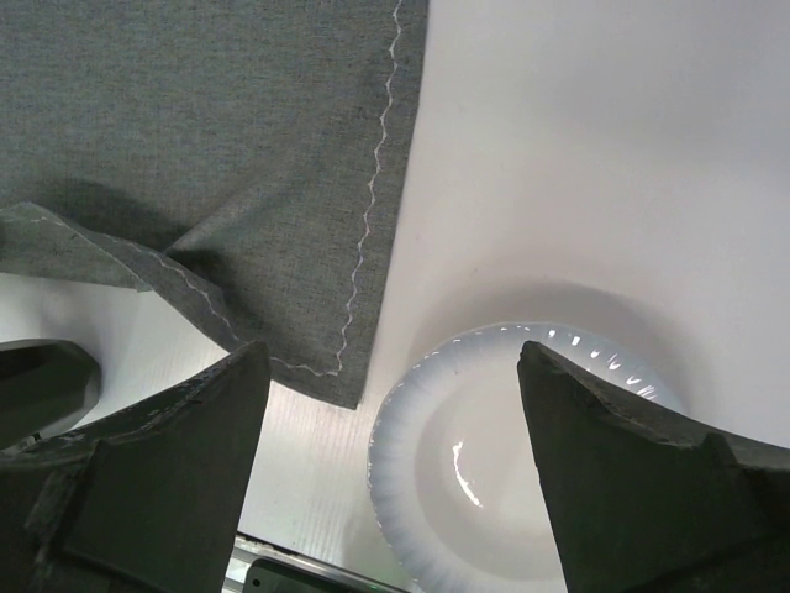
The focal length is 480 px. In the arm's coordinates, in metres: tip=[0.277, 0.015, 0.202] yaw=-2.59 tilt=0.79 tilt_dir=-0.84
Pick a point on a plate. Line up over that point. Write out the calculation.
Plate: pixel (457, 497)
Where the gripper would land: (443, 288)
Error right in the picture ≈ 0.012 m
Error up in the picture ≈ -0.152 m
Picture right, in the arm's axes = (cos(yaw), sin(yaw)) = (cos(-2.59), sin(-2.59)) = (-0.852, -0.524)
Picture up, in the arm's axes = (-sin(yaw), cos(yaw)) = (0.524, -0.852)
Move = error right × picture right + error up × picture up = 0.012 × (-0.852, -0.524) + (-0.152) × (0.524, -0.852) = (-0.090, 0.123) m
Target = tip + move = (0.277, 0.015) + (-0.090, 0.123) = (0.187, 0.138) m
Length of the move = √((-0.090)² + 0.123²) = 0.152 m
Lined up to begin with (within 0.02 m)? 0.152 ≥ 0.02, so no
